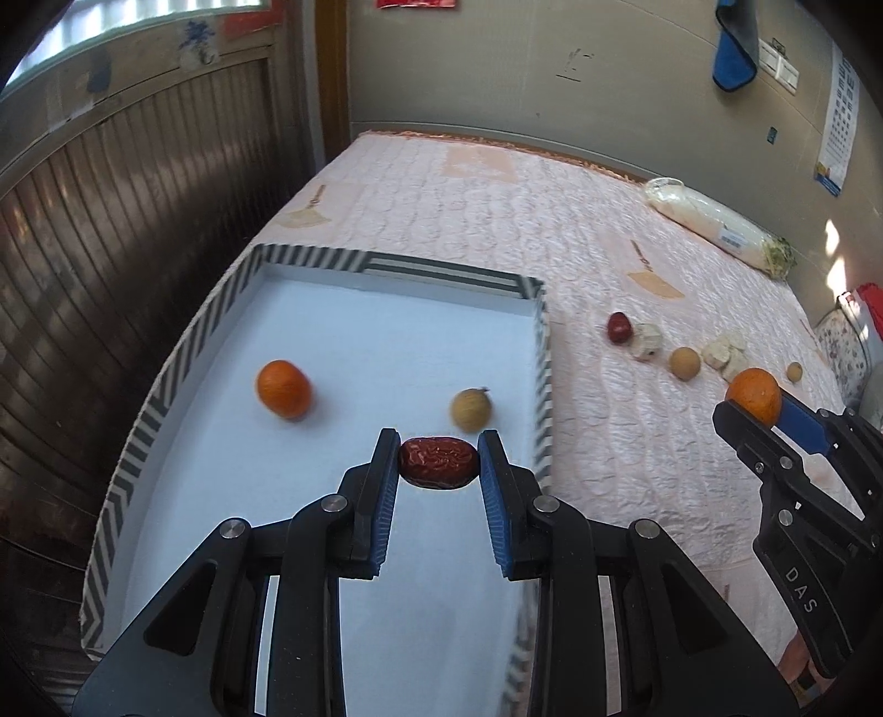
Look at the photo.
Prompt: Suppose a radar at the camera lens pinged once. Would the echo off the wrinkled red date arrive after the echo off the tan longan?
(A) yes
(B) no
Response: (B)

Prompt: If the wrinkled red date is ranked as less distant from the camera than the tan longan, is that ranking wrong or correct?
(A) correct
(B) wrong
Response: (A)

